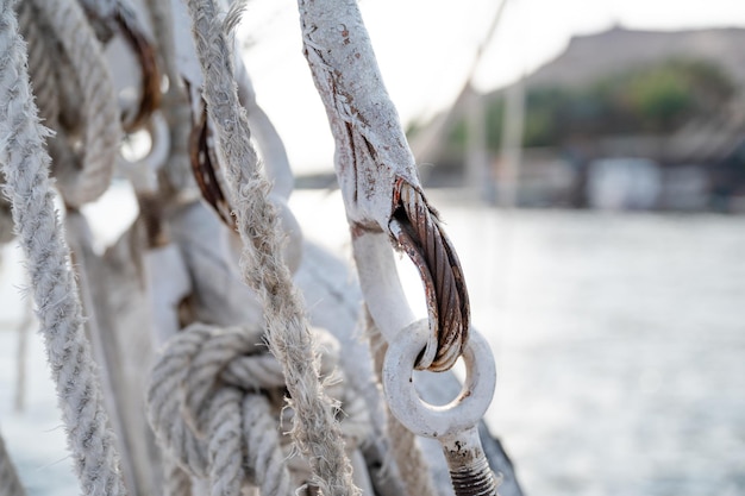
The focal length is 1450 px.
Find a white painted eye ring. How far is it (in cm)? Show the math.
Pixel: (425, 410)
Endpoints: (383, 369), (490, 400)
Apparent size = √((490 - 383)² + (400 - 369)²) = 111 px
Actual size ≈ 6.0 cm
Depth = focal length · actual size / apparent size = 1450 · 6.0 / 111 = 78.4 cm
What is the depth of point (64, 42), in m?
1.04
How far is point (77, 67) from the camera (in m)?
1.05
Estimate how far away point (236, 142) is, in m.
0.78
